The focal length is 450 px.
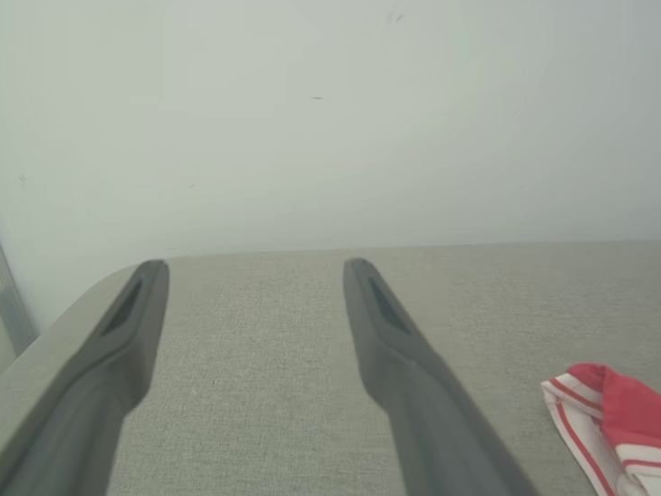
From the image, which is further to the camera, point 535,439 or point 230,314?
point 230,314

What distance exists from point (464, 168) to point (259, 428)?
0.494 m

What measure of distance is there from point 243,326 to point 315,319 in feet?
0.213

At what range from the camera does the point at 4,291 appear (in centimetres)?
76.2

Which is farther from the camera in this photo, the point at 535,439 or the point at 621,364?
the point at 621,364

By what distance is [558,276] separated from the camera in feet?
1.447

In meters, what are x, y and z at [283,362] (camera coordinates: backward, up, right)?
(-0.345, -0.089, -0.037)

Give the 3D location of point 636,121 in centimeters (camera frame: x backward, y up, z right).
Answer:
(-62.7, 16.8, 40.2)

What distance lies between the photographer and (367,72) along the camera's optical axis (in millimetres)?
604

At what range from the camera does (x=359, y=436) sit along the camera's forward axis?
0.282 metres

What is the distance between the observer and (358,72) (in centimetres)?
60.5

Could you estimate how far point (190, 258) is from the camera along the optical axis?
1.778 ft

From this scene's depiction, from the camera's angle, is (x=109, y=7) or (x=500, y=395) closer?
(x=500, y=395)

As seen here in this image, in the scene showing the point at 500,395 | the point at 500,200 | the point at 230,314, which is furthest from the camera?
the point at 500,200

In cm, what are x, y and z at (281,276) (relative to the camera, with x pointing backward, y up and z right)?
(-47.9, -3.0, -5.3)

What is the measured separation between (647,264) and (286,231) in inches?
17.74

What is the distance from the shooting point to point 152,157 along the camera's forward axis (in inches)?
26.24

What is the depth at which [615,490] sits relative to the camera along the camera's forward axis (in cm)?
24.7

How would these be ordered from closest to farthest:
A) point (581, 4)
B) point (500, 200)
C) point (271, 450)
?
point (271, 450), point (581, 4), point (500, 200)

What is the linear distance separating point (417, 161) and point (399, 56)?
145mm

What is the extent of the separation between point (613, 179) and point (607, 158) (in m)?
0.033

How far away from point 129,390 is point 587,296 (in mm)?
412

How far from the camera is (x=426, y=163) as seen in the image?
654mm
